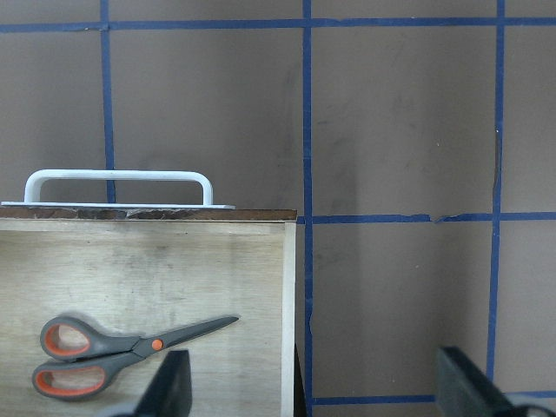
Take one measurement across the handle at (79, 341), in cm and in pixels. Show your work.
Actual size ~ 7.9 cm
Edges: (41, 332), (121, 352)
Size in pixels = sqrt((121 - 41)**2 + (352 - 332)**2) = 82 px
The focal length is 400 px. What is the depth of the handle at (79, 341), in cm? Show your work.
Distance from the camera = focal length * actual size / size in pixels = 400 * 7.9 / 82 = 38.5 cm
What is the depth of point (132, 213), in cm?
32.9
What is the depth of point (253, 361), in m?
0.396
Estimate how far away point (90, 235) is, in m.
0.396
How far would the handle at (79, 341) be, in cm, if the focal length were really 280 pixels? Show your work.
Distance from the camera = focal length * actual size / size in pixels = 280 * 7.9 / 82 = 27.0 cm
